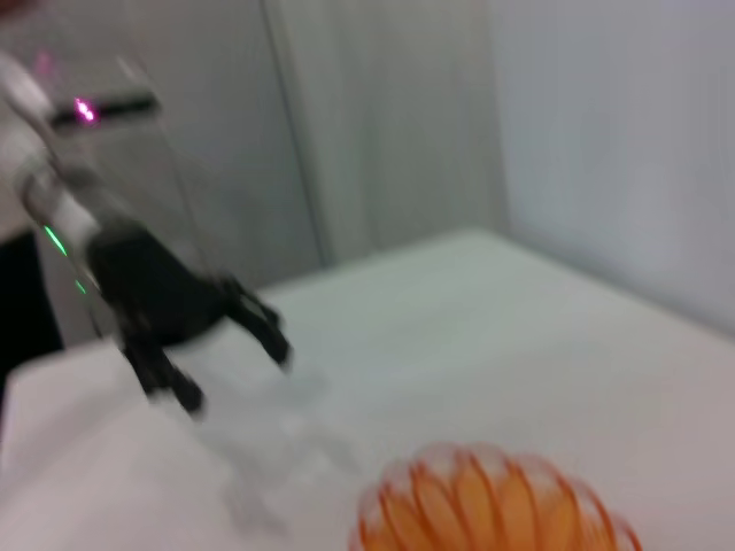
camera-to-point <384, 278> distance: 88 centimeters
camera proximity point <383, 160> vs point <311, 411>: point <311, 411>
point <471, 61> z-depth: 116 centimeters
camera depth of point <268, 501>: 51 centimeters
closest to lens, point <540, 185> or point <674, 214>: point <674, 214>
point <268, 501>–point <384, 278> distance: 41 centimeters
